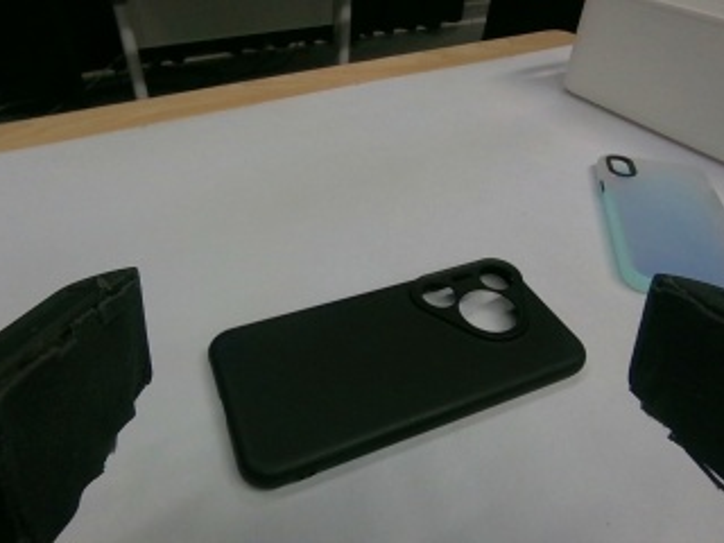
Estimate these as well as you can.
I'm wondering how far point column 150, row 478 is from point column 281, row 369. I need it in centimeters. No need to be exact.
6 centimeters
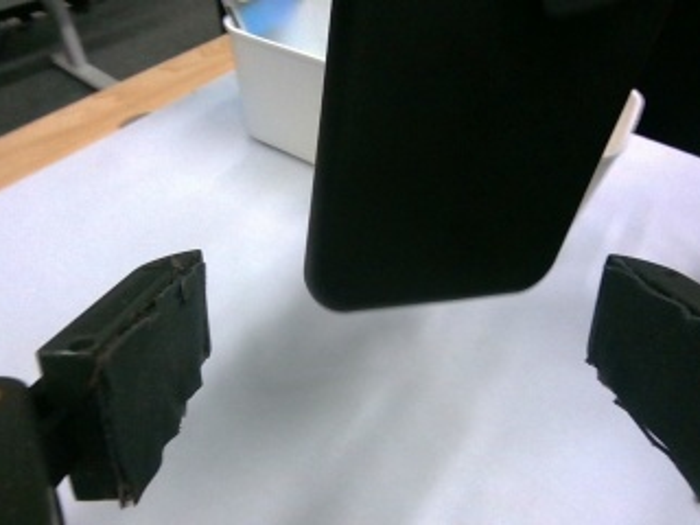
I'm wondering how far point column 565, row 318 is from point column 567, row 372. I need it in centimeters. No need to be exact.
4 centimeters
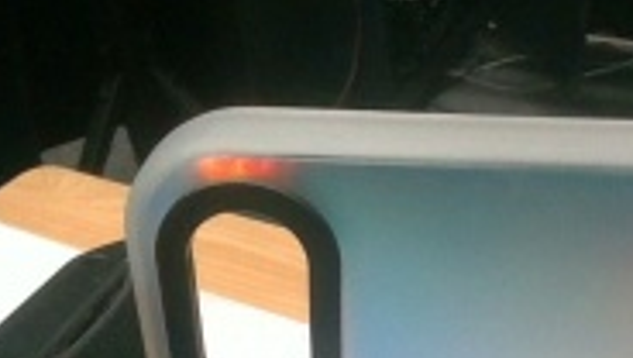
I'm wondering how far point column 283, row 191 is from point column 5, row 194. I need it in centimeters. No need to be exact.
62 centimeters
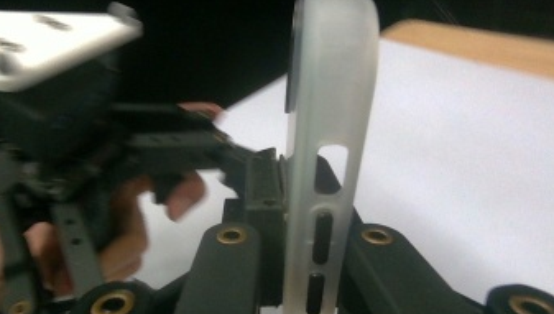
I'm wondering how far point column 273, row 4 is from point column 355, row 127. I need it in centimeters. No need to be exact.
115 centimeters
